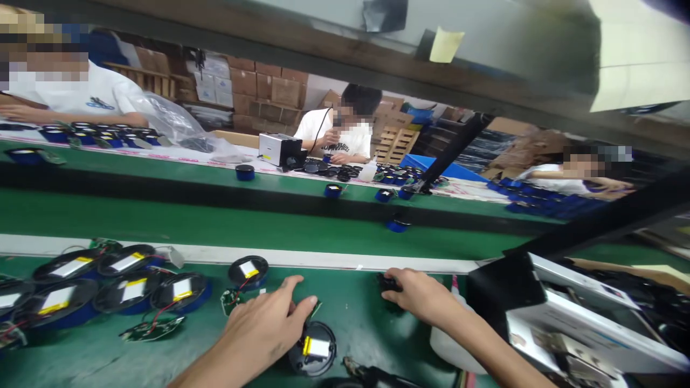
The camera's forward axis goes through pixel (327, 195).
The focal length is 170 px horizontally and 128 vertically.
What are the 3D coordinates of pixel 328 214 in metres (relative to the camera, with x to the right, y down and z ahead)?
(0.005, 0.088, 0.587)

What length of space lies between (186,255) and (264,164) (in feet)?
1.644

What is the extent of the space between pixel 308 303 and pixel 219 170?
650 millimetres

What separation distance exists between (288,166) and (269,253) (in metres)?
0.480

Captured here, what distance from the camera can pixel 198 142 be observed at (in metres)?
0.716

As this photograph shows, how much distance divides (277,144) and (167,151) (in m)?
0.432

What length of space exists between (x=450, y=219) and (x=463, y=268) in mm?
265

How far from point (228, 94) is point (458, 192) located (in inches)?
133.69

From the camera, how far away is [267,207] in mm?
573

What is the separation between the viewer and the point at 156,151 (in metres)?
0.643

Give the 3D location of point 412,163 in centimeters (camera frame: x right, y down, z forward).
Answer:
(71.2, -34.6, 141.4)

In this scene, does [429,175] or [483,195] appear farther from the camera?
[483,195]

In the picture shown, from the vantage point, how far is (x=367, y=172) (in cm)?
73.9

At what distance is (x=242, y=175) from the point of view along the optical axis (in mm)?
591

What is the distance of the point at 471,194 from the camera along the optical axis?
2.875 ft

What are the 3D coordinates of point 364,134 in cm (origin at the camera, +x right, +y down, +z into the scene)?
(22.6, -47.9, 101.8)

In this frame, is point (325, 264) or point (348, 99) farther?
point (348, 99)

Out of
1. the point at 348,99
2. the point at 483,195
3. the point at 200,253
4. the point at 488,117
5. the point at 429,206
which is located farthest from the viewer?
the point at 483,195

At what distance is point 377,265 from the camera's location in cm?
37.0

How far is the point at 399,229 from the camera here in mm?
486

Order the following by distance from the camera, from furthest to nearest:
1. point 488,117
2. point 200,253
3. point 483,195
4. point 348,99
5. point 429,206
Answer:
point 483,195 > point 348,99 > point 429,206 > point 488,117 > point 200,253

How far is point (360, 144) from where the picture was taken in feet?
3.388
